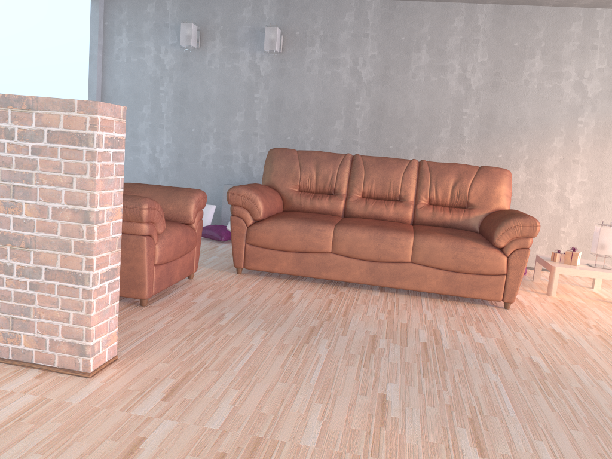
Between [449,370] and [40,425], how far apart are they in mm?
1704

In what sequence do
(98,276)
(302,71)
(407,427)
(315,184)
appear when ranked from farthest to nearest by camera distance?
(302,71) > (315,184) > (98,276) > (407,427)

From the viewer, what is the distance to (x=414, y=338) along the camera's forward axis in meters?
2.87

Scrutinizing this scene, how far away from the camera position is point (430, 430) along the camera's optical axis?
1894mm

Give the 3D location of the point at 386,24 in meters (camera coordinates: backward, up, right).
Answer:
(-5.18, 2.00, 0.79)

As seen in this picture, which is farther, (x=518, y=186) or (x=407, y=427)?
(x=518, y=186)

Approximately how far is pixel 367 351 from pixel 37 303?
149 cm

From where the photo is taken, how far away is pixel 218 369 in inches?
88.7

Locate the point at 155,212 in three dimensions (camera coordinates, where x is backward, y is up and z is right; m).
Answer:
(-2.91, 0.09, -0.83)

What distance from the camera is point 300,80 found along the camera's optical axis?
540 cm

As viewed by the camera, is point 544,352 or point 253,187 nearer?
point 544,352

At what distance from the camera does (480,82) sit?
5090mm

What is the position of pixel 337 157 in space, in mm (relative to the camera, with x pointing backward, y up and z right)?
(-4505, 612, 272)

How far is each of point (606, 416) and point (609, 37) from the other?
4.02 metres

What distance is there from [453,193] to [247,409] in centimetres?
288

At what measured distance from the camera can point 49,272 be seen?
204 cm

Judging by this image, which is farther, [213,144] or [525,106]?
[213,144]

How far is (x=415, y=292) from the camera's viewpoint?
3877mm

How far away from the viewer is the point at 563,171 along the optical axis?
5057 mm

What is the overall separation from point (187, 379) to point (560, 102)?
14.5 feet

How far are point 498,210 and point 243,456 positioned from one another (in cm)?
323

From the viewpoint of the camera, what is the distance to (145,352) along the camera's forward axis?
2354 mm

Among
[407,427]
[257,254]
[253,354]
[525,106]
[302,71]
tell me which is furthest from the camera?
[302,71]
